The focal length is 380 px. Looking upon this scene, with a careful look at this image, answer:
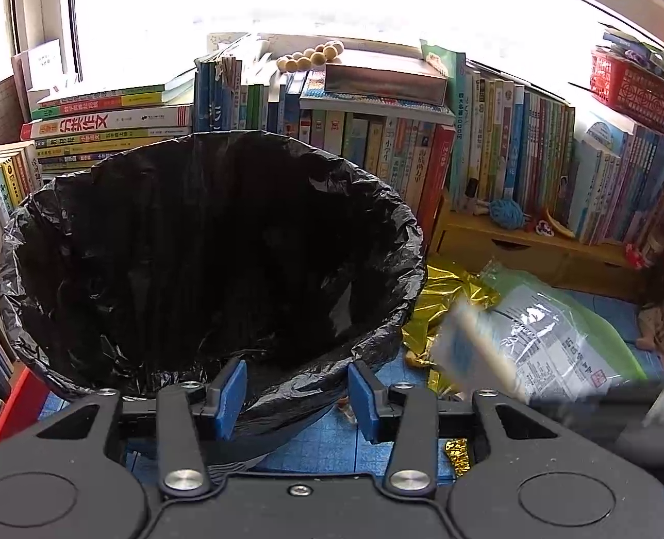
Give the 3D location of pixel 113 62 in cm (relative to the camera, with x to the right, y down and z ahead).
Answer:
(-45.0, -44.5, 63.0)

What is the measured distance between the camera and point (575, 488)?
51 millimetres

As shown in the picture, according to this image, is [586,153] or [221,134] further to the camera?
[586,153]

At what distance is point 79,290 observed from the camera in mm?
287

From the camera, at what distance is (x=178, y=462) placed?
6.2 cm

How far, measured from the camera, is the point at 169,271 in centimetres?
33.9

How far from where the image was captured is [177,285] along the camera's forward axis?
344 millimetres

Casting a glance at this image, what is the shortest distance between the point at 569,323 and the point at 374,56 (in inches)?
18.33

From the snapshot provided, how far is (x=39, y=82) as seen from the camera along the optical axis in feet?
1.600

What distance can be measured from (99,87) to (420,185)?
48.3cm

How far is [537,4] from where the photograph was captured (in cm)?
53.9

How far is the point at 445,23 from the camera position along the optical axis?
598 millimetres

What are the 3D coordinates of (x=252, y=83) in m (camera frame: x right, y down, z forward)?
(-0.095, -0.233, 0.434)

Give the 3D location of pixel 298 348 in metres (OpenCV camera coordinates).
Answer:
(-0.030, 0.072, 0.348)

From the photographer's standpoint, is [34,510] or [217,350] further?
[217,350]

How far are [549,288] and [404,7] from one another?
21.41 inches

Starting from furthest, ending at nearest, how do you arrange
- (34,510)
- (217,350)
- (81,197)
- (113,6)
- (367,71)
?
(113,6), (367,71), (217,350), (81,197), (34,510)

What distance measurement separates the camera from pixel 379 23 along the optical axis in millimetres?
608

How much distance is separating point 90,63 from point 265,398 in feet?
2.673

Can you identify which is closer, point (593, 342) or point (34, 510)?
point (34, 510)

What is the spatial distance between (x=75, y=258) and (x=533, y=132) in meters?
0.614

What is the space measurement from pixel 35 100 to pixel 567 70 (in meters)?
1.028

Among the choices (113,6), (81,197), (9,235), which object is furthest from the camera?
(113,6)
